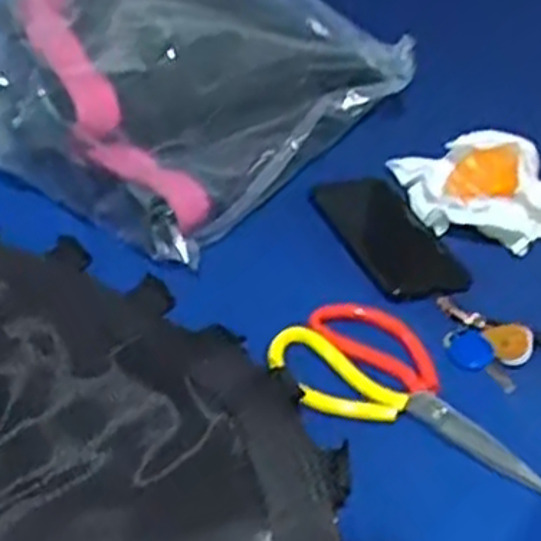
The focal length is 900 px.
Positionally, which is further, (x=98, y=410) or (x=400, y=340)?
(x=400, y=340)

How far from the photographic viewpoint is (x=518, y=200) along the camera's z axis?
2.548 ft

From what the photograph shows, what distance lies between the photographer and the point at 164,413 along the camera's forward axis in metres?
0.548

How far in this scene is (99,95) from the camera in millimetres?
733

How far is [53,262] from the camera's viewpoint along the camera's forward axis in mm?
693

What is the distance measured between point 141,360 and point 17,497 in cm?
13.2

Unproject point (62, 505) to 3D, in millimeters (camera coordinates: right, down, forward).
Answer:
(-119, 134, 505)

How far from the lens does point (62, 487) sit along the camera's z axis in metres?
0.515

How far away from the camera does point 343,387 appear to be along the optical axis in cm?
61.5

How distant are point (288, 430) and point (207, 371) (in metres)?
0.084

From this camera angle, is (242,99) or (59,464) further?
(242,99)

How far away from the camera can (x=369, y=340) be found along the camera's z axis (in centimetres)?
65.1

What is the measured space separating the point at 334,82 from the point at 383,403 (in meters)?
0.424

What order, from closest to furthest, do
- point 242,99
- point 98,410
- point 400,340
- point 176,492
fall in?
point 176,492 < point 98,410 < point 400,340 < point 242,99

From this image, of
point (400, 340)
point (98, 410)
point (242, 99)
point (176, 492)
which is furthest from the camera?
point (242, 99)

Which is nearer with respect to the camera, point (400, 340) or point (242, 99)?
point (400, 340)

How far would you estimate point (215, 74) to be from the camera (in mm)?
788

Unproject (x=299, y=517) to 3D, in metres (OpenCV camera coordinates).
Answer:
(0.016, 0.135, 0.479)

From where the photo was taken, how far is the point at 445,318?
672 mm

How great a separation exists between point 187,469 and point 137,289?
19.7 cm

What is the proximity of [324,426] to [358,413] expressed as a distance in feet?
0.082

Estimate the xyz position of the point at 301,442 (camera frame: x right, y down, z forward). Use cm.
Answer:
(1.8, 10.0, 51.2)

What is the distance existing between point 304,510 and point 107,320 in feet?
0.764
